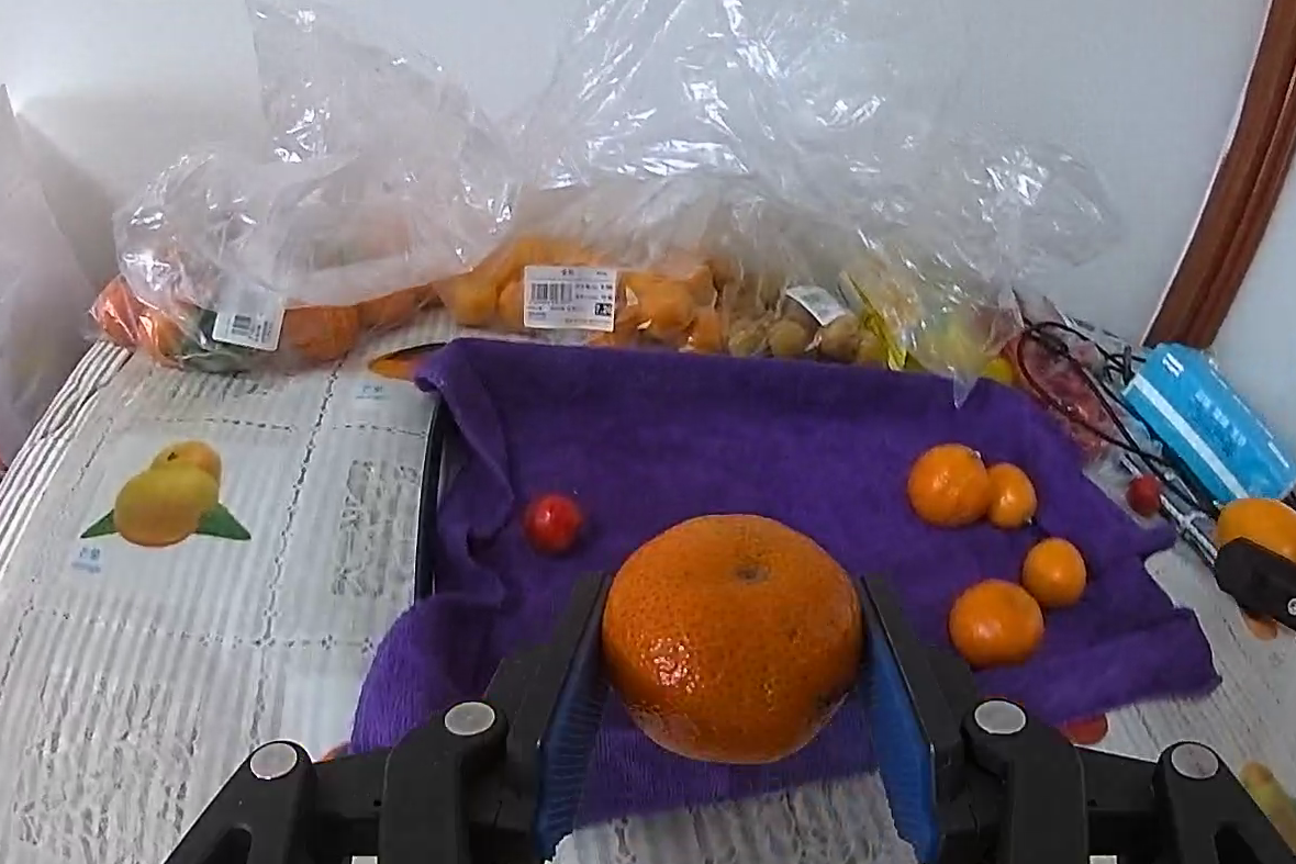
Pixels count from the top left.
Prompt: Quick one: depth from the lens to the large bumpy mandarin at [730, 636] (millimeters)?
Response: About 93mm from the camera.

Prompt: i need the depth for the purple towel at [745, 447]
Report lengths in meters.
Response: It's about 0.347m away.

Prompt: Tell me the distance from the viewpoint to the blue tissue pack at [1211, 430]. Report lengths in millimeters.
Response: About 410mm from the camera.

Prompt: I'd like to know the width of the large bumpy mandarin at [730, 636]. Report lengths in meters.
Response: Around 0.040m, I'd say.

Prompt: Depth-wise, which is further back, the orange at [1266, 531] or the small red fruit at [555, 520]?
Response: The farther one is the small red fruit.

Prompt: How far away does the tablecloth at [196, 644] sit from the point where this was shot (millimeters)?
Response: Close to 176mm.

